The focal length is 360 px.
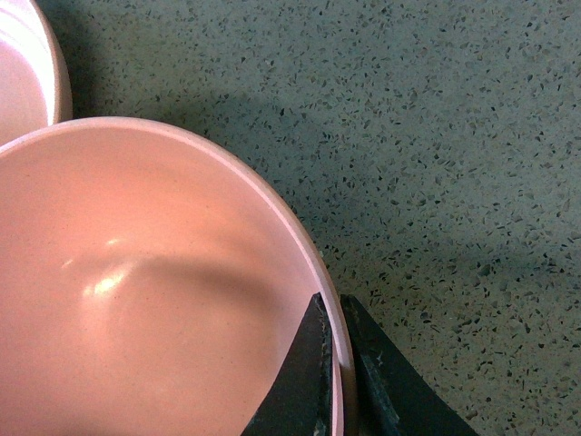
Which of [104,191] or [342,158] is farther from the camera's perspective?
[342,158]

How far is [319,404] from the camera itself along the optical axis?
2.49 inches

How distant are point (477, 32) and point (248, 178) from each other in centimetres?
13.1

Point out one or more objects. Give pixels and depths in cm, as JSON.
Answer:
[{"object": "bowl", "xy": [137, 301], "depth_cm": 13.8}]

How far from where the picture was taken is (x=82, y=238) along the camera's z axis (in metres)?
0.13

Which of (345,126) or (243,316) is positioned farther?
(345,126)

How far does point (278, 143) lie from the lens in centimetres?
15.9

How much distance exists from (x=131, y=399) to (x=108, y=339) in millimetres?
24

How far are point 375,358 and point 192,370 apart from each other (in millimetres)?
83

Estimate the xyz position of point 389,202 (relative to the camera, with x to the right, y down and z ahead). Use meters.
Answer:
(0.040, -0.008, 0.146)

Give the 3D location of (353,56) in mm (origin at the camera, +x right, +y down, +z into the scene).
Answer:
(28, -73, 159)

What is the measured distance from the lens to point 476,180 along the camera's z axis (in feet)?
0.46

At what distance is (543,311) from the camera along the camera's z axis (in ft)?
0.42

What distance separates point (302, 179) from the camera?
155 millimetres

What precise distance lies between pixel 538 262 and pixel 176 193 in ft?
0.43

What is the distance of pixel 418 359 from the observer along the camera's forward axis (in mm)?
135

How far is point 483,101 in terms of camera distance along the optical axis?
14.5 cm
